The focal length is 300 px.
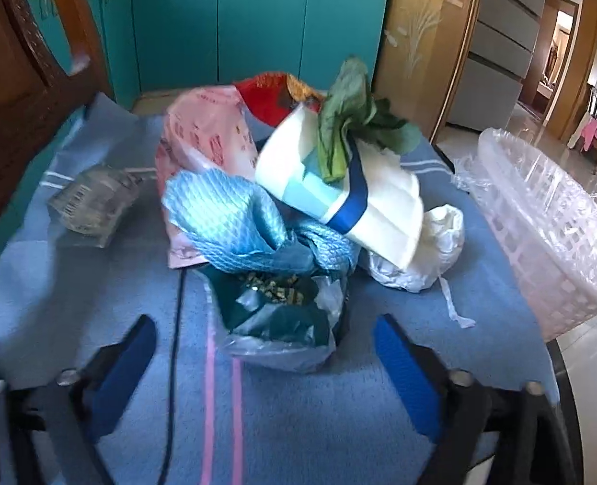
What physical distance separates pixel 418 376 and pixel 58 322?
195 mm

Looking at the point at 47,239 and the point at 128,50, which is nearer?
the point at 47,239

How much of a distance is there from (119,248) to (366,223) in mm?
165

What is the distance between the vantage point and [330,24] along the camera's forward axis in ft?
3.78

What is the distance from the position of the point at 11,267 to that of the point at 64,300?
7.5cm

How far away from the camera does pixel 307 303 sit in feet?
0.37

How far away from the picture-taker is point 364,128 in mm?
156

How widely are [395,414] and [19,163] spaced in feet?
0.94

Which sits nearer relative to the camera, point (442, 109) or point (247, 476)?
point (247, 476)

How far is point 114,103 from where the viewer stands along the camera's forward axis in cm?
26.3

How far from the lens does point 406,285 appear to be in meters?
0.17

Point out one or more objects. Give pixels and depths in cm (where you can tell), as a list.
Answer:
- clear crumpled wrapper (94,202)
- white wad (435,241): 15.9 cm
- blue band (352,202)
- pink bag (205,141): 17.6 cm
- blue towel (286,432): 12.2 cm
- blue mesh cloth (228,217)

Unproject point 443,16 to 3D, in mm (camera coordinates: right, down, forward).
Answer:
(595, -855, 780)

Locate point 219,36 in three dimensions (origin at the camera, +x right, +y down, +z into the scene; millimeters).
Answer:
(-346, -982, 1109)

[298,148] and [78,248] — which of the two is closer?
[298,148]

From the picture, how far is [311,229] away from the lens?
5.74 inches

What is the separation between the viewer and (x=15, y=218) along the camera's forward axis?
184 mm

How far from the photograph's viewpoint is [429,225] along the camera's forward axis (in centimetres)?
15.5
